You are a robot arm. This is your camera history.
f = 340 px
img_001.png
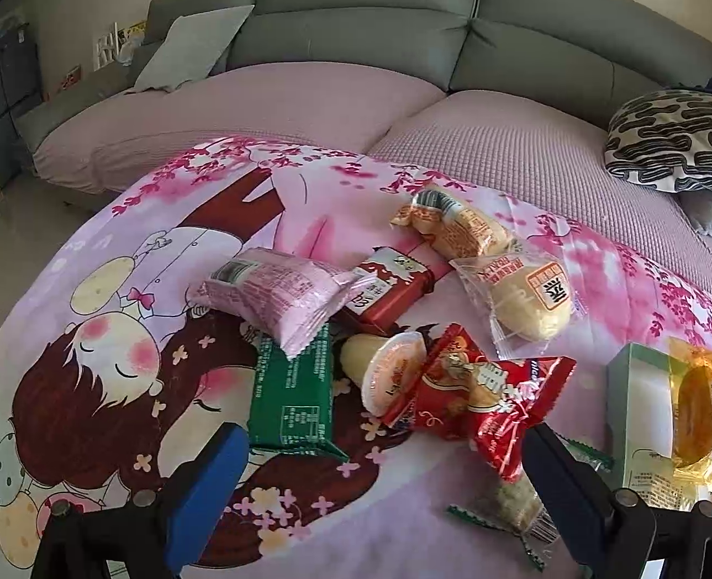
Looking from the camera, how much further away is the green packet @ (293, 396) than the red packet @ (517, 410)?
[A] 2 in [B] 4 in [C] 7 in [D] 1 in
[D]
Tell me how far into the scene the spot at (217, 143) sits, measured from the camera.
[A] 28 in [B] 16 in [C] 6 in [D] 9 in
[B]
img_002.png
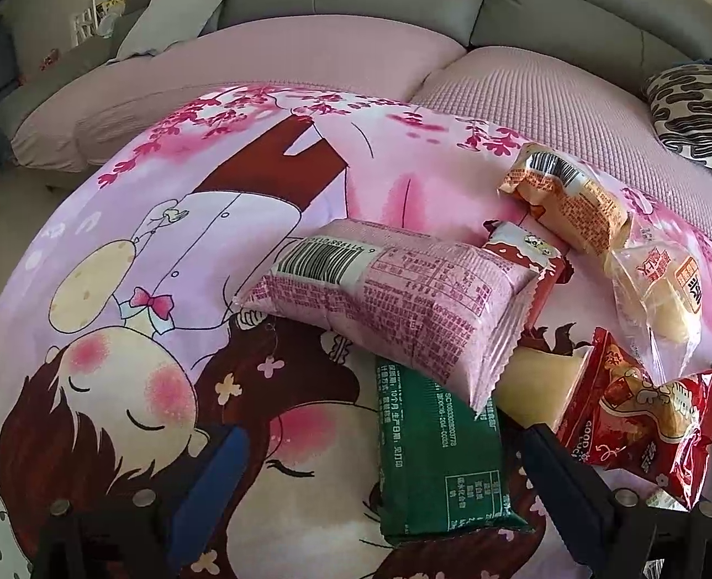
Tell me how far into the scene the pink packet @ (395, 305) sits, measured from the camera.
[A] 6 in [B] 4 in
[B]
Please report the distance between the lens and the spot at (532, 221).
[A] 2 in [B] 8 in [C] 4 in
[B]
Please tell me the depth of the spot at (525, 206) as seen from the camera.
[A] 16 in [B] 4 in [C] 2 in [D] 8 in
[D]
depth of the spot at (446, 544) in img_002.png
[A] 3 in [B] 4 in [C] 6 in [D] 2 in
[B]
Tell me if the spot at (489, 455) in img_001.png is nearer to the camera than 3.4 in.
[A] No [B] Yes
[A]
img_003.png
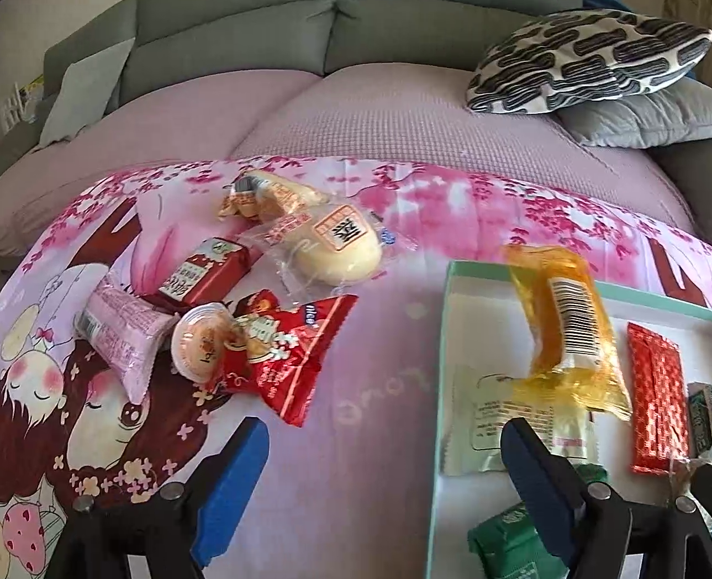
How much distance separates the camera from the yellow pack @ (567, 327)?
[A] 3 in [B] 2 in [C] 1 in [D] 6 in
[D]
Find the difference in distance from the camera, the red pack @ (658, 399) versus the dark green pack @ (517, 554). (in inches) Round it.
2 in.
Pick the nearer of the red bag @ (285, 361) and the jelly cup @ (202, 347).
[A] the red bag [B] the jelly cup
[A]
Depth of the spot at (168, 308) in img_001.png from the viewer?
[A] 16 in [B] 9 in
[B]
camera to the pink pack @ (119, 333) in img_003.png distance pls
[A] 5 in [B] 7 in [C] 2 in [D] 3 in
[B]
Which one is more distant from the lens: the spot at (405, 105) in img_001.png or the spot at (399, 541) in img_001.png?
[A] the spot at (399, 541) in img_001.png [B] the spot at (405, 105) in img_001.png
[B]
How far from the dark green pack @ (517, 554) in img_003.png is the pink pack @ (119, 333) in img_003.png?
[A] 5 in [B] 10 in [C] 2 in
[B]
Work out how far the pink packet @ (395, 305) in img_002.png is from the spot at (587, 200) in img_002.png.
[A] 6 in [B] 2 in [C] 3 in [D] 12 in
[A]
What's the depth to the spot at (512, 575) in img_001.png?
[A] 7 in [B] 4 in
[B]
